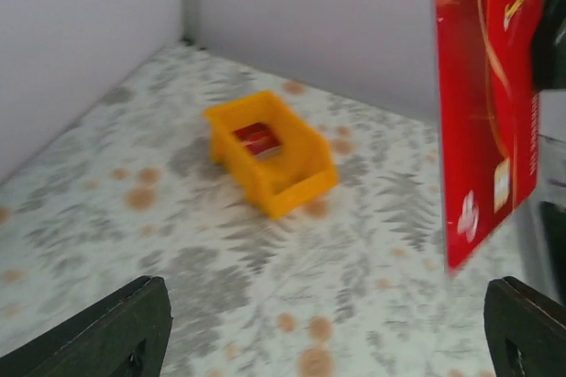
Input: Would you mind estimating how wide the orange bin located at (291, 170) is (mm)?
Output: 129 millimeters
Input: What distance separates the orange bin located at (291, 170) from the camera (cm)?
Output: 61.5 centimeters
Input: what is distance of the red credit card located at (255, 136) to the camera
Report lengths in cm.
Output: 61.8 centimeters
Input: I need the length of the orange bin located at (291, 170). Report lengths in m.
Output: 0.186 meters
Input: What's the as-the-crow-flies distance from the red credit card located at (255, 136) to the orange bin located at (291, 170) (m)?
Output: 0.077 meters
